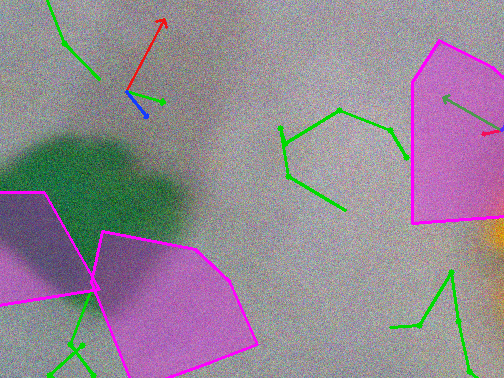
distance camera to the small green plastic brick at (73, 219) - 15.5 cm
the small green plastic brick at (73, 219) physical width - 3.9 cm
